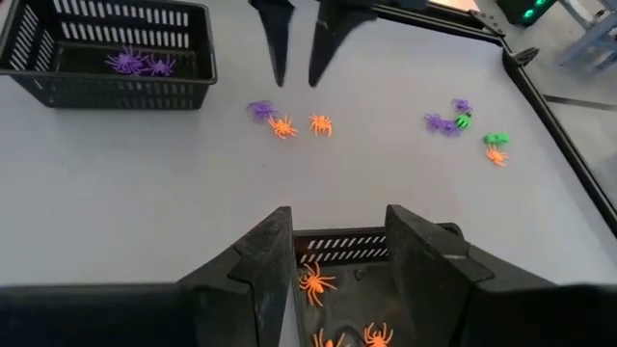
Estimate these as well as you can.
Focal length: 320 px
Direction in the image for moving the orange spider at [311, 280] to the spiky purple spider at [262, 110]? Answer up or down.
Up.

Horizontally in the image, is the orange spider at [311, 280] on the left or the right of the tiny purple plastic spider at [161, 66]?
Right.

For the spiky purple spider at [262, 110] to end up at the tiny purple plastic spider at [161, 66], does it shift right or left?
Left.

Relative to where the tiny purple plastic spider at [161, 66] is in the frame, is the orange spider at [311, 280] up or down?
Down.

